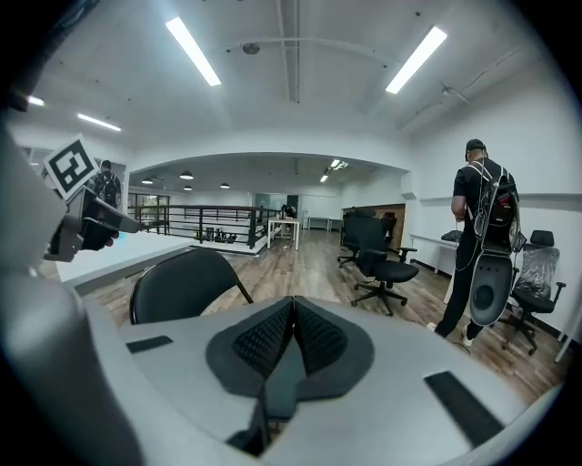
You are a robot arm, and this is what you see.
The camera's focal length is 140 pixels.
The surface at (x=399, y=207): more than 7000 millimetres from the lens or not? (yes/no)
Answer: No.
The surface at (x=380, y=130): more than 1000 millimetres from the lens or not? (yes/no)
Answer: Yes.
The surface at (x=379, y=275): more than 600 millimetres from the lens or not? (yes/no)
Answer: Yes.
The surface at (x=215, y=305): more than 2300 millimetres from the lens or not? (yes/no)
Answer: No.
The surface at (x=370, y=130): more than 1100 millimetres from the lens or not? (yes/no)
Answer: Yes.
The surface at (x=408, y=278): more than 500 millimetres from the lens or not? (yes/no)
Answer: Yes.
